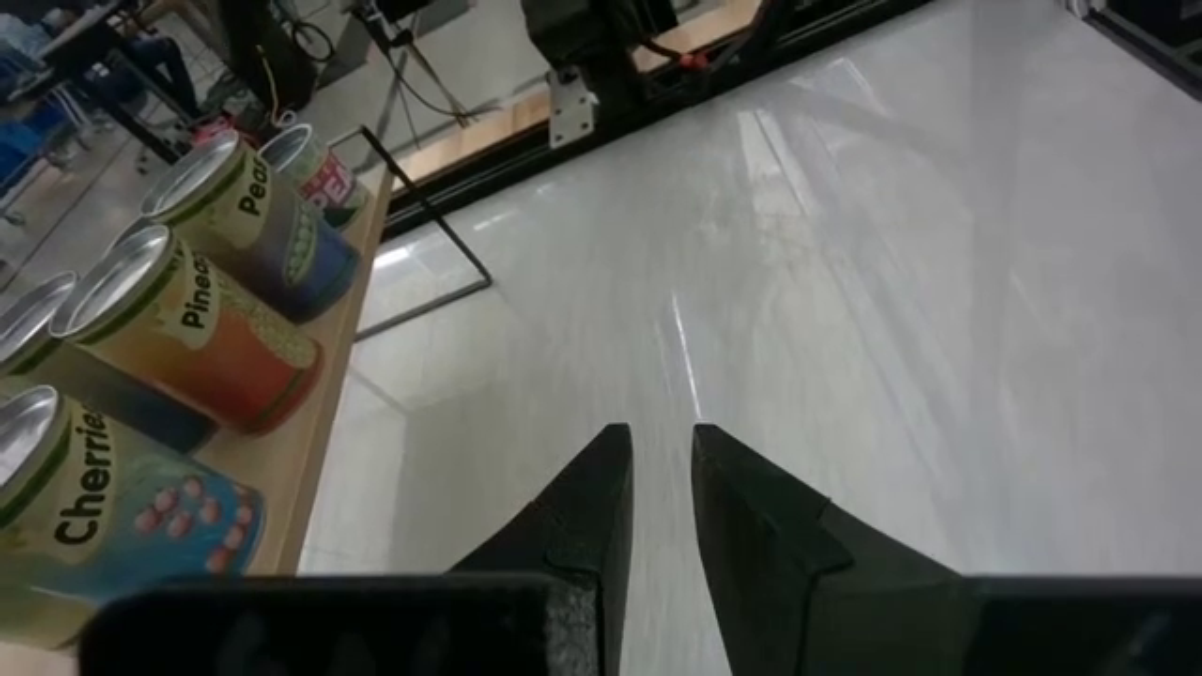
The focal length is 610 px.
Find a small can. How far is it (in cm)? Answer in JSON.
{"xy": [156, 312], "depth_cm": 26.8}
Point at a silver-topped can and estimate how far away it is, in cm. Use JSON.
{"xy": [297, 156], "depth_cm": 38.5}
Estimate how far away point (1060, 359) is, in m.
0.319
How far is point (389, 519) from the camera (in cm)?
45.3
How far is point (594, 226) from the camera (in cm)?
55.7
